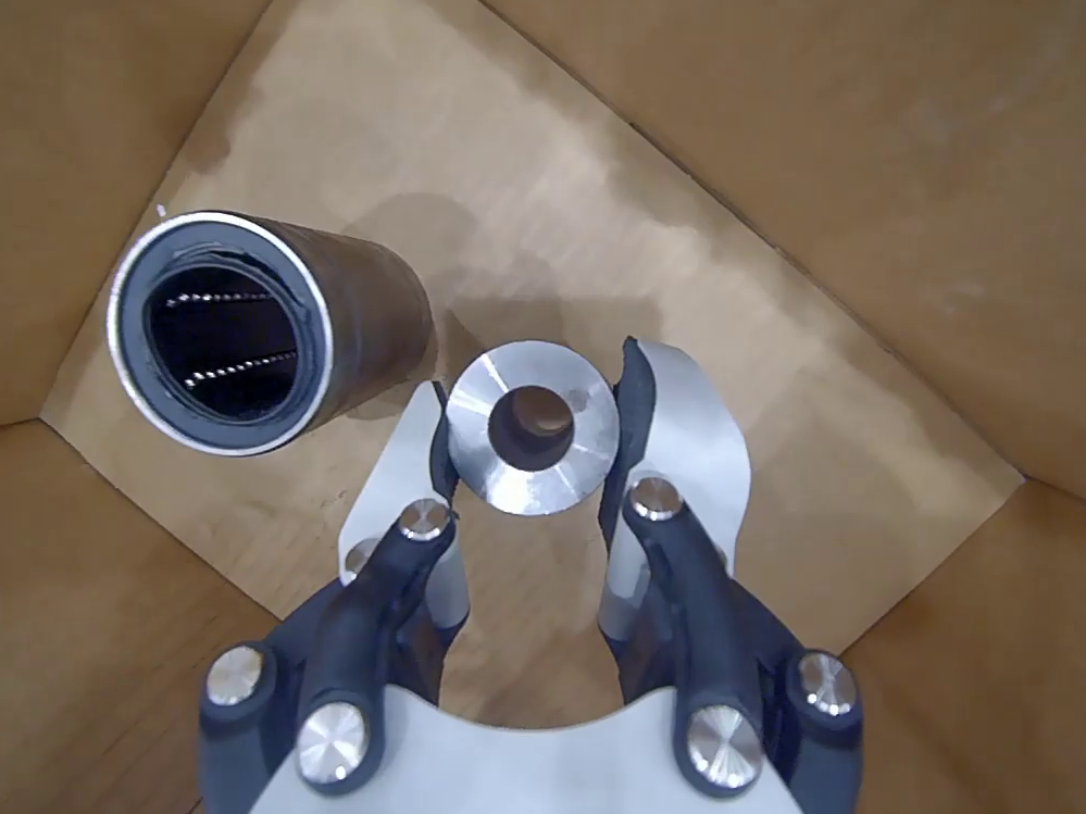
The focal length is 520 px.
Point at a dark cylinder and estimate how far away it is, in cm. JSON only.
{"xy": [244, 329], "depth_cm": 12.9}
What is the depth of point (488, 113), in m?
0.16
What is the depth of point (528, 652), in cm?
18.7
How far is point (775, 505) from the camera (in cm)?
16.8
